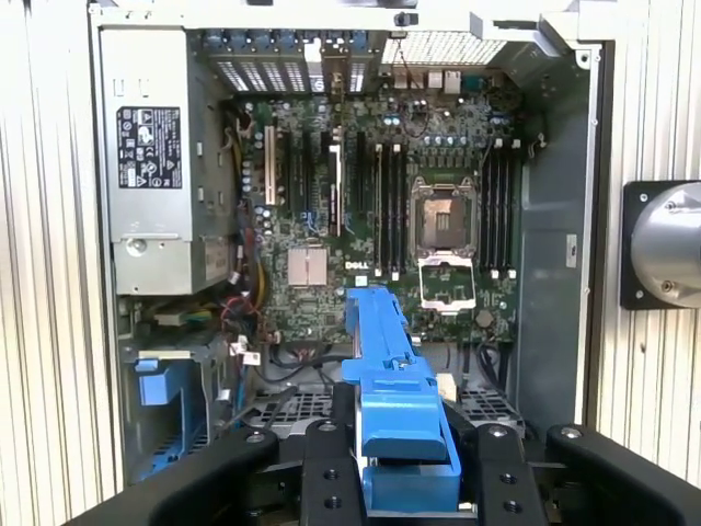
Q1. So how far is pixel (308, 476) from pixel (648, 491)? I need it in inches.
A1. 2.8 inches

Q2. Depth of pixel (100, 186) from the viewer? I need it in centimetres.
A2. 34.5 centimetres

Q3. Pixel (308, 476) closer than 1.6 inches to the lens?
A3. No

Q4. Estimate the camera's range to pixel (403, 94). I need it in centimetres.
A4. 48.6 centimetres

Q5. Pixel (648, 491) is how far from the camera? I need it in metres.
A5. 0.088 metres

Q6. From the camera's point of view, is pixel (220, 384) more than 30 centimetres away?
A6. Yes

